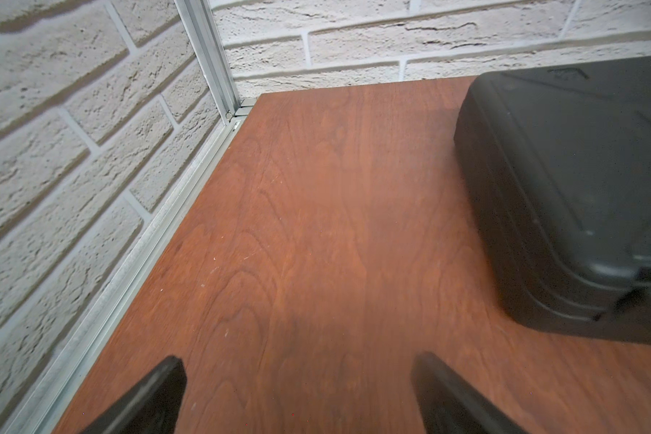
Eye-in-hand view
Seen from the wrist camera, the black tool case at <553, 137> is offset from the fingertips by 15 centimeters to the right.
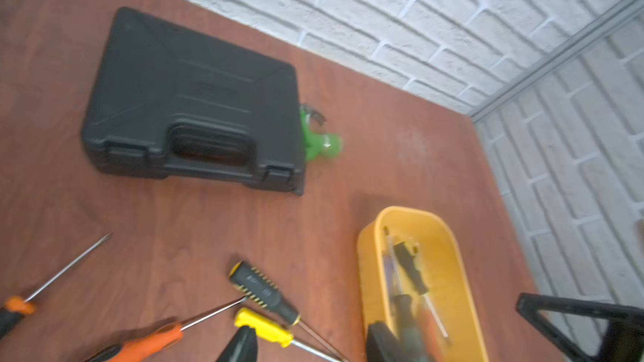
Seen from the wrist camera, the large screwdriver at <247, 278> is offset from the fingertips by 7 centimeters to the left.
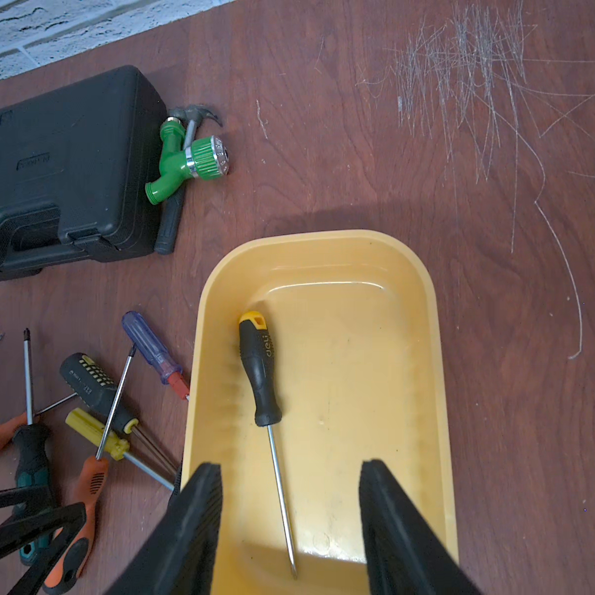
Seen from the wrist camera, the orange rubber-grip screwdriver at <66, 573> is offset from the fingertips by 19 centimeters to the left.
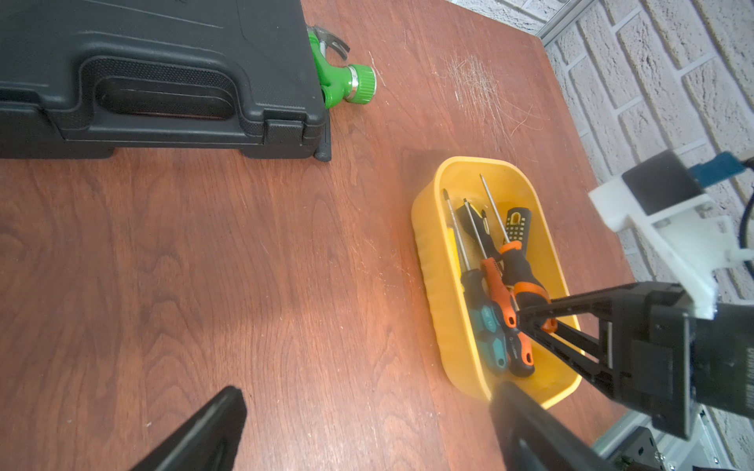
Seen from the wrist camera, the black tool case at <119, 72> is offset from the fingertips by 18 centimeters to the left.
